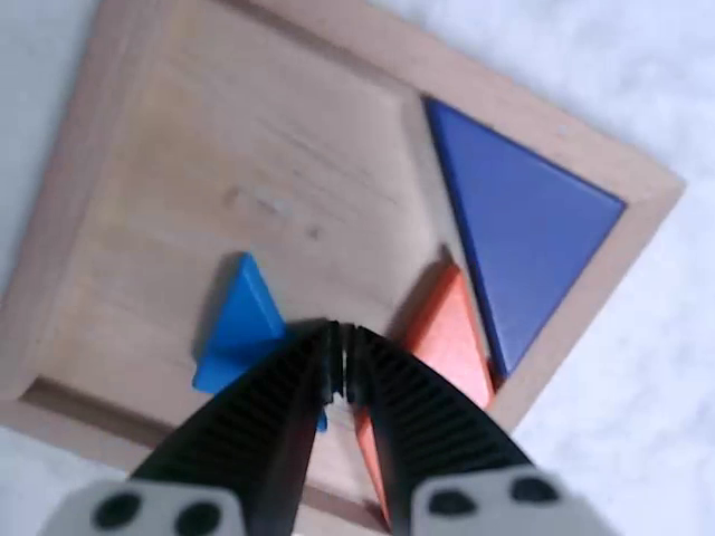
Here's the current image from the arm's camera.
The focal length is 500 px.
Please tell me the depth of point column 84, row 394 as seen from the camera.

122 mm

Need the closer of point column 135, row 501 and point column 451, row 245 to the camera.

point column 135, row 501

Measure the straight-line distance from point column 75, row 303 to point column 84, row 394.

24 mm

